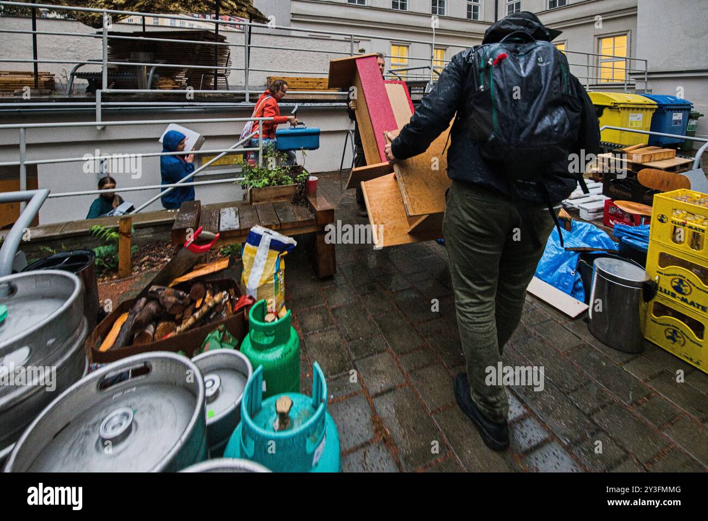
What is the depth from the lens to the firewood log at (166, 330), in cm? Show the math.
Opposite edges: (156, 328), (175, 328)
Real size across the line of sight ~ 12.1 cm
Size in pixels = 175 - 156 = 19 px
Focal length ~ 350 px
Depth = focal length * real size / size in pixels = 350 * 12.1 / 19 = 222.9 cm
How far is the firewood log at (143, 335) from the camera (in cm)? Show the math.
Opposite edges: (132, 343), (155, 329)
Real size across the line of sight ~ 15.5 cm
Size in pixels = sqrt((155 - 132)**2 + (343 - 329)**2) = 27 px
Depth = focal length * real size / size in pixels = 350 * 15.5 / 27 = 200.9 cm
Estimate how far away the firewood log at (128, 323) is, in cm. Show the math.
Opposite edges: (143, 297), (119, 348)
Real size across the line of sight ~ 33.0 cm
Size in pixels = sqrt((143 - 119)**2 + (348 - 297)**2) = 56 px
Depth = focal length * real size / size in pixels = 350 * 33.0 / 56 = 206.2 cm
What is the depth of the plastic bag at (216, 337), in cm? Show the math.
Opposite edges: (200, 347), (238, 342)
Real size across the line of sight ~ 22.6 cm
Size in pixels = sqrt((238 - 200)**2 + (347 - 342)**2) = 38 px
Depth = focal length * real size / size in pixels = 350 * 22.6 / 38 = 208.2 cm
